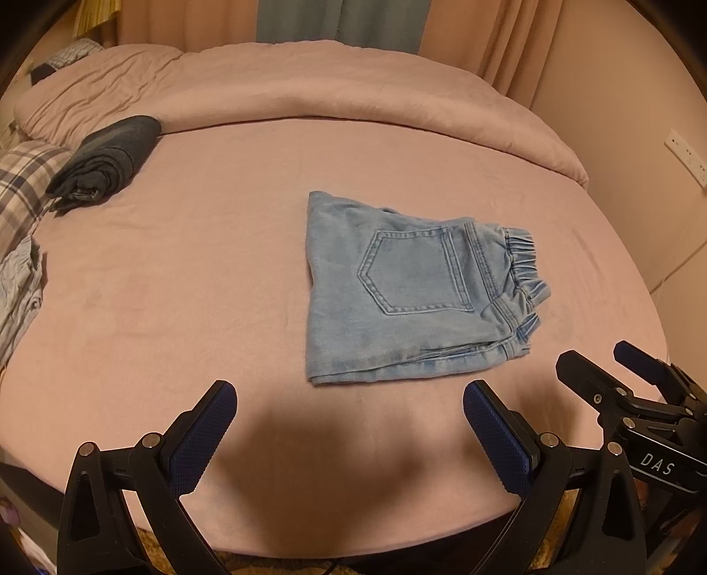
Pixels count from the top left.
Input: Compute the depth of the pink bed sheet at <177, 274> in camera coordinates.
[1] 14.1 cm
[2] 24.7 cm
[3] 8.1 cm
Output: 2
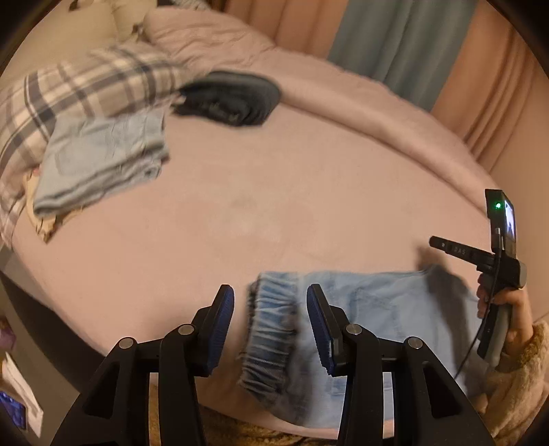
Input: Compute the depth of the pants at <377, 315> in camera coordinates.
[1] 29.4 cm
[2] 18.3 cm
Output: 2
